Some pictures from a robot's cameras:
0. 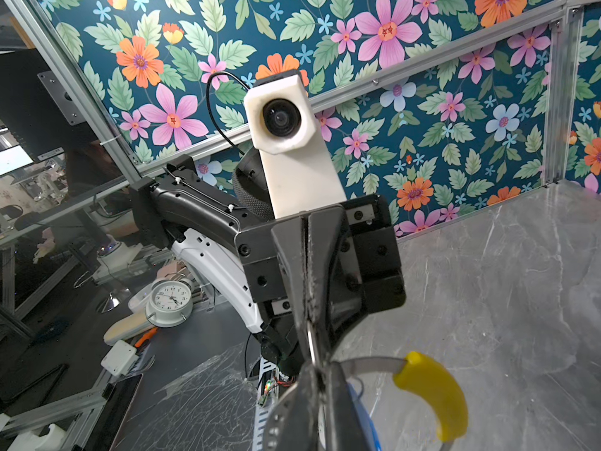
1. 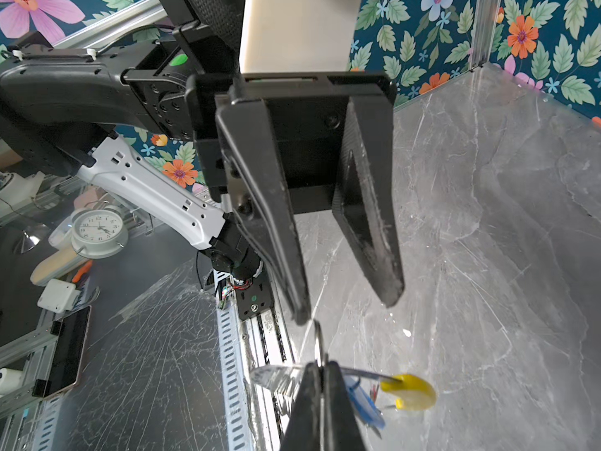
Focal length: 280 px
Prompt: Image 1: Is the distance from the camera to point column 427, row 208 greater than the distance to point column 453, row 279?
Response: Yes.

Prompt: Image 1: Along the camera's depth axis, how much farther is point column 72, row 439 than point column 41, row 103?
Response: 257 mm.

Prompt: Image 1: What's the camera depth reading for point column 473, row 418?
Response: 359 mm.

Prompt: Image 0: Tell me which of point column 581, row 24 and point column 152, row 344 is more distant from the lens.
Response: Point column 152, row 344.

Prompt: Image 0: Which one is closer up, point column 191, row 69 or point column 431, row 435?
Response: Point column 431, row 435.

